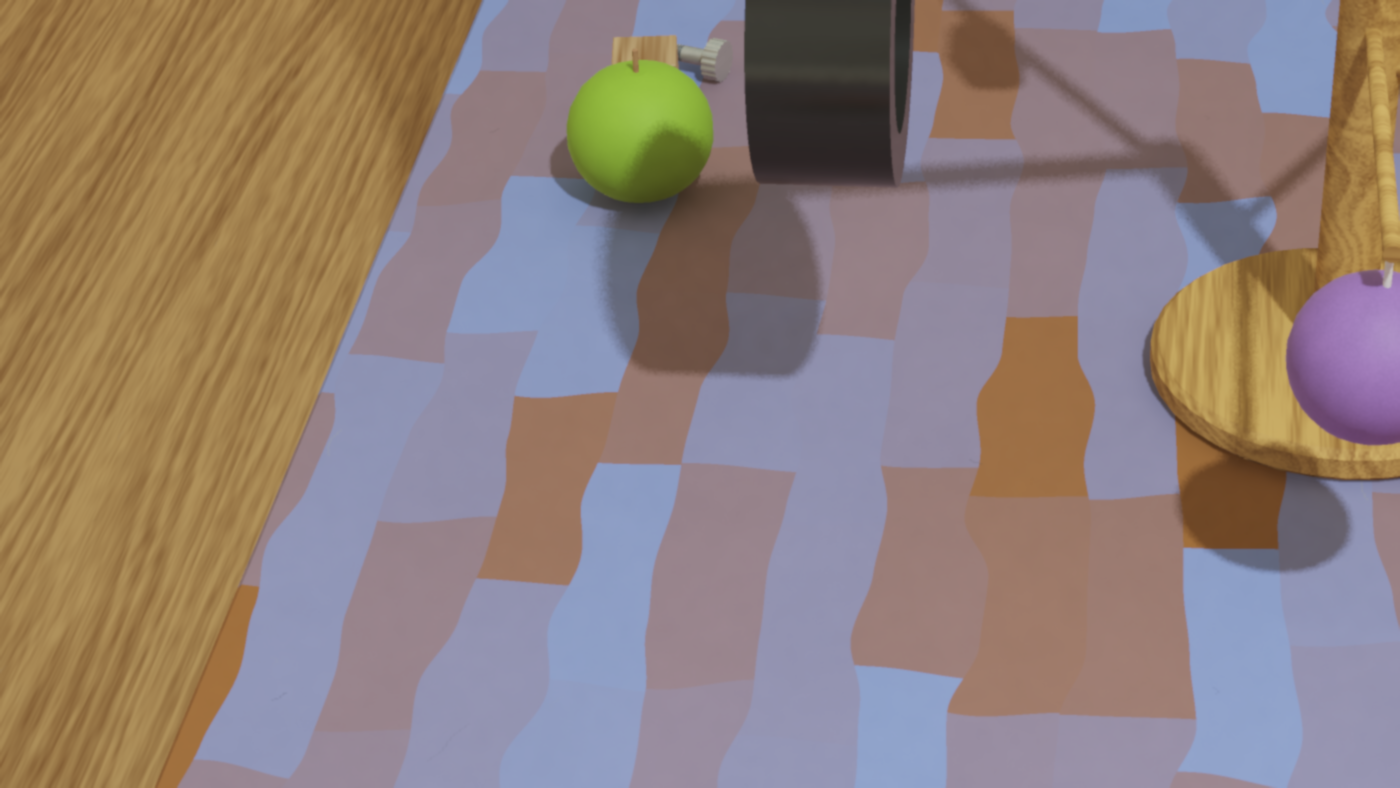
The distance separating the ball at 1349,358 and the bolt at 709,58 is roughly 1.6 ft.
Measured from the camera, the ball at 1349,358 is 3.0 ft away.
Between the spot at pixel 895,571 and the spot at pixel 904,186, the distance is 0.9 ft.
The depth of the spot at pixel 904,186 is 4.1 ft.
The photo places the spot at pixel 895,571 at a depth of 3.4 ft.
The direct distance between the spot at pixel 687,141 and the spot at pixel 1277,89 works out to 0.9 ft.
Of the bolt at 709,58 and the spot at pixel 1349,124, nearest the camera position is the spot at pixel 1349,124.
From the spot at pixel 1349,124 to the spot at pixel 257,436 it is 4.6 ft.
